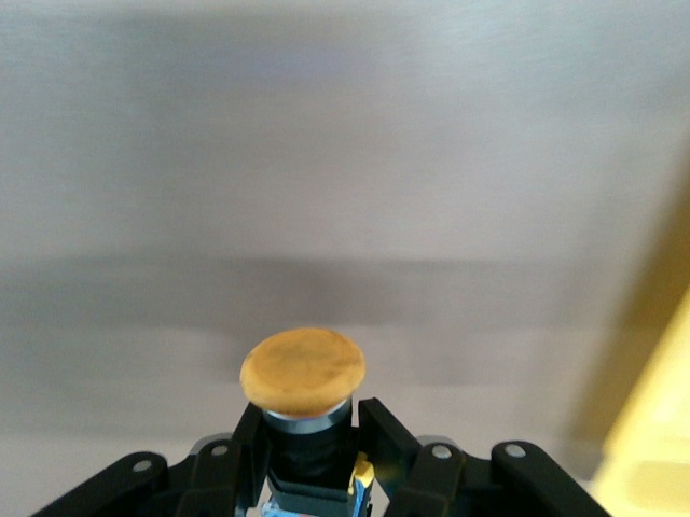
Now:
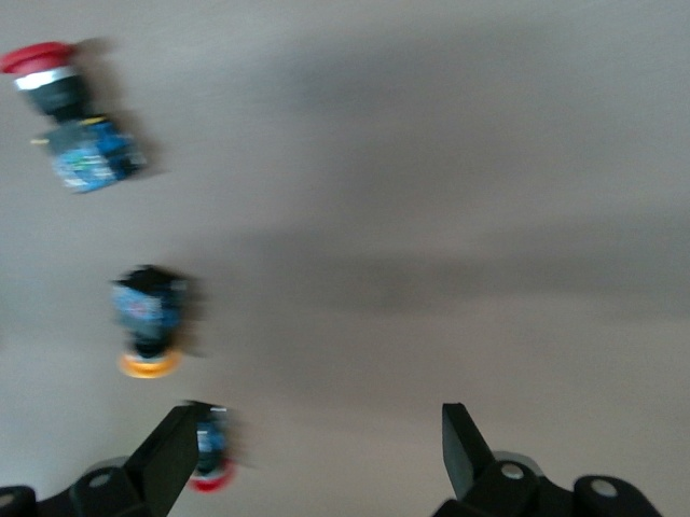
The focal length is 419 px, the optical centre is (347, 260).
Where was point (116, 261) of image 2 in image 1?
out of view
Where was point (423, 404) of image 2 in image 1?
[97, 405]
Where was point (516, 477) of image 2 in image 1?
on the gripper
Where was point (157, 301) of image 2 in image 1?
out of view
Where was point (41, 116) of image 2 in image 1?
out of view
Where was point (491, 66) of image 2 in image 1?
[91, 37]
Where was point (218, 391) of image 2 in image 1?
out of view
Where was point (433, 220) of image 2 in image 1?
[65, 203]
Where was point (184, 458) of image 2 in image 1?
on the gripper
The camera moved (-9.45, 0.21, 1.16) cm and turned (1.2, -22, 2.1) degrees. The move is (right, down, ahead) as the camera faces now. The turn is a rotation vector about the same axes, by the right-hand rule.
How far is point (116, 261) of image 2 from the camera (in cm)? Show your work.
Match in image 1: out of view, so can't triangulate
Estimated depth ≈ 31.6 cm
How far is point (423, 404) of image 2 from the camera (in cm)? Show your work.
Match in image 1: (97, 405)
Lens distortion: small
Corrected for the turn = (97, 405) rotated by (-1.2, 22, -2.1) degrees = (286, 401)
Disparity in x = 286 − 423 = -137 px
Pixels from centre = 286 − 347 = -61 px
Depth = (focal length × move right − pixels from centre × move ahead) / disparity = (419 × (-9.45) − (-61) × 1.16) / (-137) = (-3959.55 − (-70.76)) / (-137) = -3888.79 / (-137) = 28.4 cm
